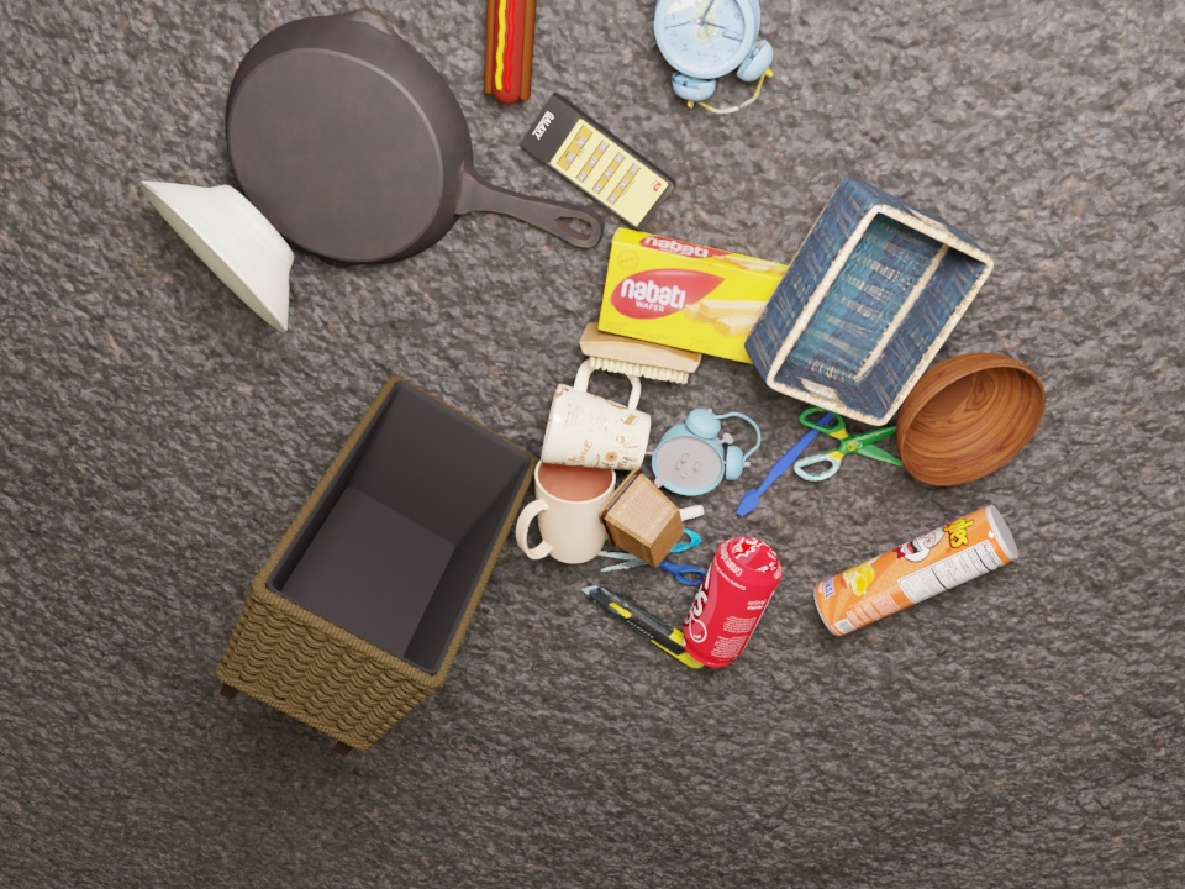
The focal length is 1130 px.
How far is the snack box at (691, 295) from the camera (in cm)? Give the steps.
Edge pixels: (605, 276), (763, 310)
Physical size parallel to the image plane ≈ 15.2 cm
Size in the image = sqrt((763 - 605)^2 + (310 - 276)^2) = 162 px
Depth = focal length * physical size / size in the image = 1130 * 15.2 / 162 = 106.0 cm
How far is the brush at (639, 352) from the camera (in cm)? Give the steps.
Edge pixels: (580, 337), (694, 371)
Physical size parallel to the image plane ≈ 11.6 cm
Size in the image = sqrt((694 - 580)^2 + (371 - 337)^2) = 119 px
Depth = focal length * physical size / size in the image = 1130 * 11.6 / 119 = 110.2 cm
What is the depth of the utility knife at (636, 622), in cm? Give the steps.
Edge pixels: (584, 587), (705, 665)
Physical size parallel to the image plane ≈ 16.5 cm
Size in the image = sqrt((705 - 584)^2 + (665 - 587)^2) = 144 px
Depth = focal length * physical size / size in the image = 1130 * 16.5 / 144 = 129.5 cm
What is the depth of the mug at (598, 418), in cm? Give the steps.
Edge pixels: (595, 359), (595, 468)
Physical size parallel to the image plane ≈ 10.9 cm
Size in the image = 468 - 359 = 109 px
Depth = focal length * physical size / size in the image = 1130 * 10.9 / 109 = 113.0 cm
